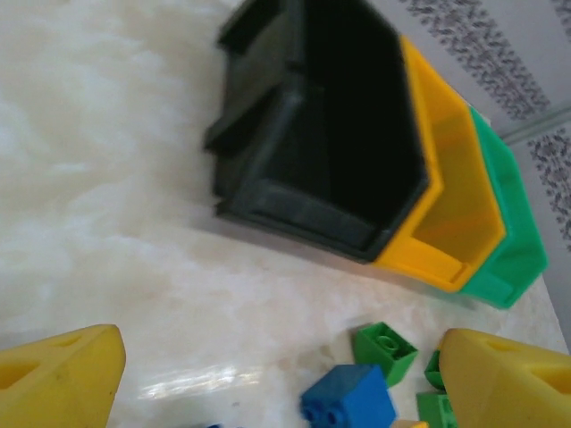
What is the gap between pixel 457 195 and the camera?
0.32 m

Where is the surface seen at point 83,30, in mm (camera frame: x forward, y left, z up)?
(182, 106, 96)

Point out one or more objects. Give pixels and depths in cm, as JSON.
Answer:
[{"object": "blue brick", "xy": [349, 397], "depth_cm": 18.1}, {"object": "black bin", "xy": [339, 133], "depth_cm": 28.5}]

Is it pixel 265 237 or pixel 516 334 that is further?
pixel 516 334

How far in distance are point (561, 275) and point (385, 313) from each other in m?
0.61

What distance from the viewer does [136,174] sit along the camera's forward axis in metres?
0.17

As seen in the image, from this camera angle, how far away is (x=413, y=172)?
222mm

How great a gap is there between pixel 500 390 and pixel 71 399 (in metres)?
0.09

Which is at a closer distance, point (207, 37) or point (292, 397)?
point (292, 397)

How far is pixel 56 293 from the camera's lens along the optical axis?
0.14 m

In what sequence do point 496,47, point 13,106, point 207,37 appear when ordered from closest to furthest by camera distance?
point 13,106 → point 207,37 → point 496,47

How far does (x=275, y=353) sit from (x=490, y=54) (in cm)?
61.7

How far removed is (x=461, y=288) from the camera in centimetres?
30.4

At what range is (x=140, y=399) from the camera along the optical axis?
0.14 metres

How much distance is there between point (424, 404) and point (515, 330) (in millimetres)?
275

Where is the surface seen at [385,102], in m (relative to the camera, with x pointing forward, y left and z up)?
(0.256, -0.072, 0.081)

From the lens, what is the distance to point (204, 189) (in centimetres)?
20.0

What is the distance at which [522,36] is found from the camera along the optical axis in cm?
55.0
